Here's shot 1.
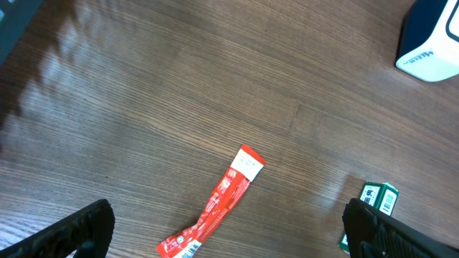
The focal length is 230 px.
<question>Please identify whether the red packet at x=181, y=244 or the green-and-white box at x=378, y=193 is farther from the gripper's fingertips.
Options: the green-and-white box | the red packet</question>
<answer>the green-and-white box</answer>
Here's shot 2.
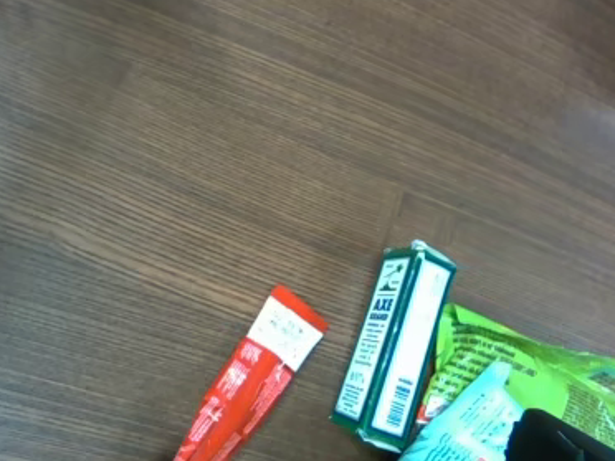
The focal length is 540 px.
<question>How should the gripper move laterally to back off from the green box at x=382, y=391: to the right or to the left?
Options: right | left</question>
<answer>left</answer>
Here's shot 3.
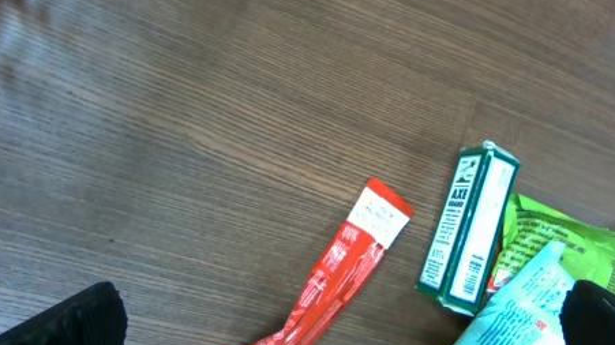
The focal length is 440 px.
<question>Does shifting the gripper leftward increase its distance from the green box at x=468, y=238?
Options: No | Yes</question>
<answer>Yes</answer>
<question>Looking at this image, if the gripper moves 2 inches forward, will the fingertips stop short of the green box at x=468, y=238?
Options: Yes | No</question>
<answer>Yes</answer>
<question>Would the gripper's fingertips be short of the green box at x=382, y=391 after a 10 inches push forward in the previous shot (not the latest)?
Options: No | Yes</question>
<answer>No</answer>
